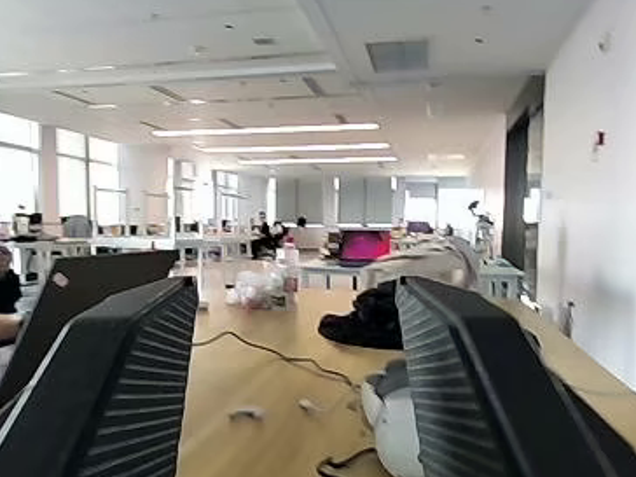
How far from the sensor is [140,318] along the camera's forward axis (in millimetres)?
72

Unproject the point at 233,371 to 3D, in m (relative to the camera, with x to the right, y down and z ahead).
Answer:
(-0.145, 0.228, 0.894)

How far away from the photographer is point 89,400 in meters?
0.06

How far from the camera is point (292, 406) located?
2.380 ft

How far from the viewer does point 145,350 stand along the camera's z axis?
7.2 cm

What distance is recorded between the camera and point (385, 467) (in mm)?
547

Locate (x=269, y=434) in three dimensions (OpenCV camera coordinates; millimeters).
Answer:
(-59, 239, 636)

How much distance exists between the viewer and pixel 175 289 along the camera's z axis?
89 mm

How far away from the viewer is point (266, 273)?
152.6 cm

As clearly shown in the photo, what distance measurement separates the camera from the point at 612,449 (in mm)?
60

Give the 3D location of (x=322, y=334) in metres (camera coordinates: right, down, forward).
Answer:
(0.009, 0.215, 1.174)

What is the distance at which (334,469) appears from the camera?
0.55 m
